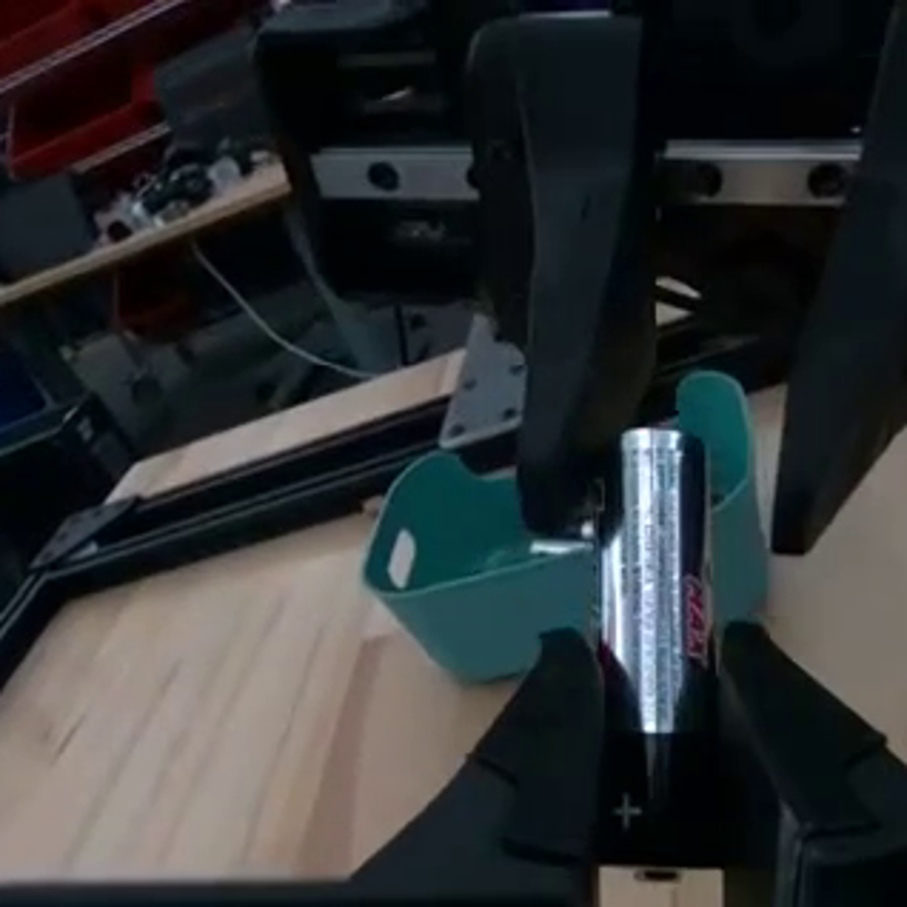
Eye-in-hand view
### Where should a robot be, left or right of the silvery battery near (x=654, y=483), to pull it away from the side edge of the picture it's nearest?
left

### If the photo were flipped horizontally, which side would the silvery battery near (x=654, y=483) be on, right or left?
left

